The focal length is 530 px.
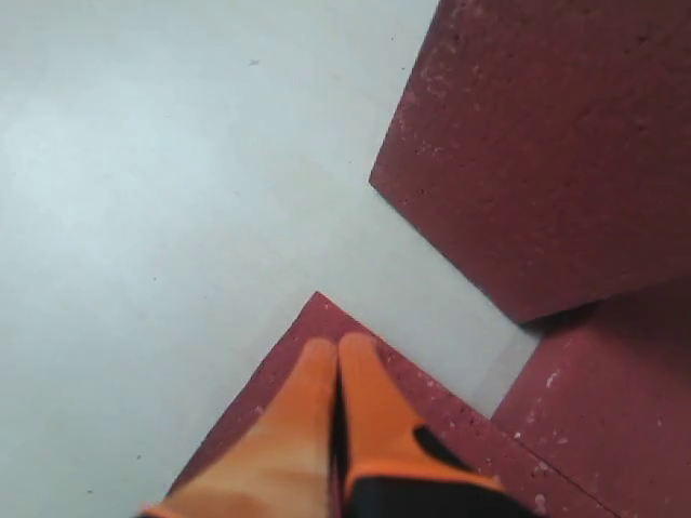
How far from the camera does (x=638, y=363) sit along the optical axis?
0.850ft

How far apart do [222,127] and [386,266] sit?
135 millimetres

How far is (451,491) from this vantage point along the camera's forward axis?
0.216 ft

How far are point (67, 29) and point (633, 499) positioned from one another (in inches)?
16.27

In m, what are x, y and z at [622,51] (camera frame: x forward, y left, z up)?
(0.127, -0.066, 0.050)

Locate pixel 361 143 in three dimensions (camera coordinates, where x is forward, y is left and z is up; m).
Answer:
(0.331, -0.010, 0.073)

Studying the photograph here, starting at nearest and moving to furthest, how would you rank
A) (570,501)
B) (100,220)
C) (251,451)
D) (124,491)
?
1. (251,451)
2. (570,501)
3. (124,491)
4. (100,220)

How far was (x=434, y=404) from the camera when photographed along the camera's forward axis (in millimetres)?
253

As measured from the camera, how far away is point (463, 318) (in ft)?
1.016

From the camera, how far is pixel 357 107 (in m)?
0.335

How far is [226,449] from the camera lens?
0.248 metres

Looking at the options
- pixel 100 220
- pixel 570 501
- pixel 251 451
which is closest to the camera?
pixel 251 451

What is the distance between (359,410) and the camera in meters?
0.087

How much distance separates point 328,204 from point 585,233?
0.165 meters

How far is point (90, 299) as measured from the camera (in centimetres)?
31.1

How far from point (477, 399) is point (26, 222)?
0.923 ft

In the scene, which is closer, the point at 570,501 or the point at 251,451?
the point at 251,451

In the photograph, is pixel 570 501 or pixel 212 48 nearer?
pixel 570 501

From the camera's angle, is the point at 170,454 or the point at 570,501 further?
the point at 170,454

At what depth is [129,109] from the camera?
0.332m

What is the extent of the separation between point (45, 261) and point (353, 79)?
216 millimetres

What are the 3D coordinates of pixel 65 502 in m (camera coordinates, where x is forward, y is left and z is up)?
(0.290, 0.149, -0.129)

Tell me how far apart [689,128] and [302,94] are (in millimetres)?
246
